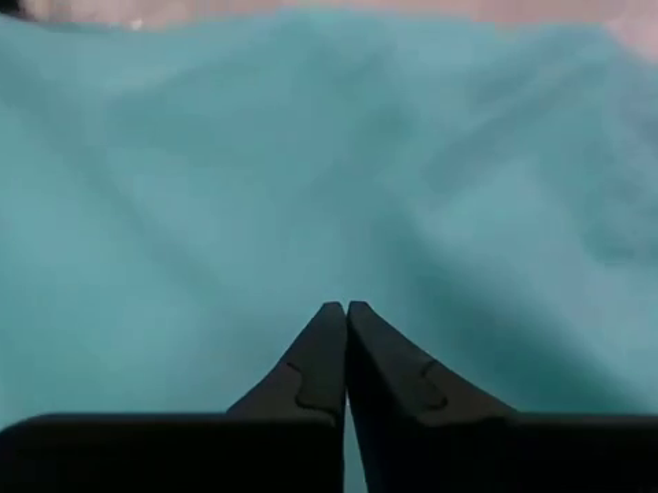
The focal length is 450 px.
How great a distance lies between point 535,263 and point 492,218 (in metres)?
0.023

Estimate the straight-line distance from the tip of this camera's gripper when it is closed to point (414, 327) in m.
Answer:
0.052

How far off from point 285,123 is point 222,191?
0.042 meters

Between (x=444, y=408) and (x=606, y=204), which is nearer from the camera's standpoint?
(x=444, y=408)

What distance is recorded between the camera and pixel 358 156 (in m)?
0.187

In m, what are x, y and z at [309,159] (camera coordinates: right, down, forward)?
(-0.009, -0.037, 0.187)

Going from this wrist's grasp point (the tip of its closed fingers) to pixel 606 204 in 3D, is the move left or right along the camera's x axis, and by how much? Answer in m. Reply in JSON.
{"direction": "right", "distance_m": 0.099}

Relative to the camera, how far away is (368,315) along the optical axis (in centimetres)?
9.6

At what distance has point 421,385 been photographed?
2.59 inches

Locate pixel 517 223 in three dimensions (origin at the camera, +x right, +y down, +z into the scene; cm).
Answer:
(7.0, -0.8, 16.8)

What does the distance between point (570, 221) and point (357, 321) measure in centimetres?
11.7

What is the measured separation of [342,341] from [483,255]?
0.317 ft

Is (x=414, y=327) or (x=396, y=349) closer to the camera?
(x=396, y=349)

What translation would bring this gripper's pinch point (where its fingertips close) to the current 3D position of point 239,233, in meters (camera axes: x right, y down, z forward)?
(-0.039, -0.024, 0.064)

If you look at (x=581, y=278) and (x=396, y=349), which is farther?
(x=581, y=278)

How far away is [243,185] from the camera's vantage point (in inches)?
7.22

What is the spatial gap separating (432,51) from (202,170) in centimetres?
11.8

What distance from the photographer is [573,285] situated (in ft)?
0.509

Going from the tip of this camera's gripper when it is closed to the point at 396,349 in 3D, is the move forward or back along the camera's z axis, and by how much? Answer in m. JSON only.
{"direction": "back", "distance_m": 0.031}

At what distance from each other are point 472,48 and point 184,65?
133mm

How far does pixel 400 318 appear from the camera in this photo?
0.512 ft

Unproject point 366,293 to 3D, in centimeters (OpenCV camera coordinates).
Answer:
(1.3, 1.7, 16.1)

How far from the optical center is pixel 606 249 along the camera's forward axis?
162 millimetres

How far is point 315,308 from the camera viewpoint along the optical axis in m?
0.158

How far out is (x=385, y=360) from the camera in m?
0.074
